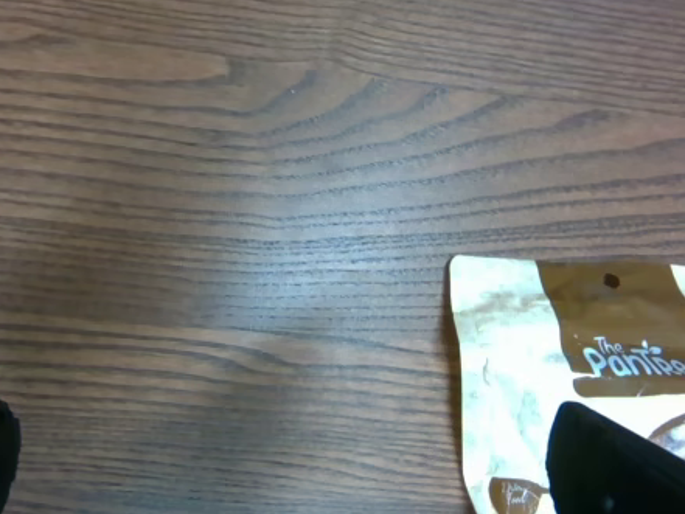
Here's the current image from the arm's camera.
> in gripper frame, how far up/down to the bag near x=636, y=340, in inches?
It's 2.5 in down.
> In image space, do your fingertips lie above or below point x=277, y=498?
The fingertips appear above point x=277, y=498 in the picture.
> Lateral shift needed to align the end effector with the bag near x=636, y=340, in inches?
6.4 in right, approximately.
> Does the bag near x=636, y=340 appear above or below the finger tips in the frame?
The bag near x=636, y=340 appears above the finger tips in the frame.
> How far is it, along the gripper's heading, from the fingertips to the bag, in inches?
Roughly 4.5 in ahead of the tips.
